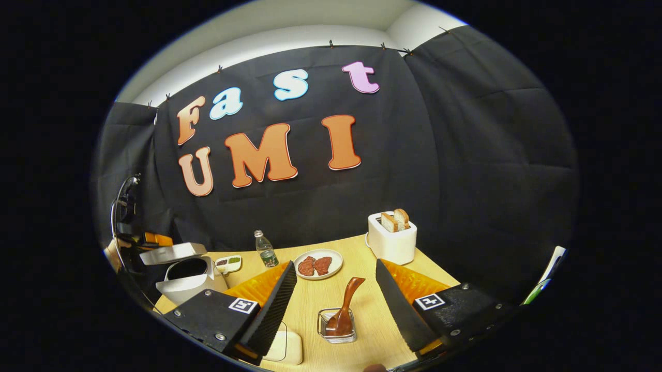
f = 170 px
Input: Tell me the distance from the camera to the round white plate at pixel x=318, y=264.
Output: 55.6 centimeters
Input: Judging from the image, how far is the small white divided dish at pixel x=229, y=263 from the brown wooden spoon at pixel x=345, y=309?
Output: 64.1 centimeters
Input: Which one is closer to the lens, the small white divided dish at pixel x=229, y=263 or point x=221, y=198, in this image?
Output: the small white divided dish at pixel x=229, y=263
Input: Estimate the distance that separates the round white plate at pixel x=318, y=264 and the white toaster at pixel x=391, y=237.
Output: 29.8 centimeters
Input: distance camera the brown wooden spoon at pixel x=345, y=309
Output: 25.5 centimeters
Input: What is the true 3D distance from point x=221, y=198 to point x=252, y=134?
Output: 41.9 centimeters
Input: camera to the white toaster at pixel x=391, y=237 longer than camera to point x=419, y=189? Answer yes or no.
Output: no
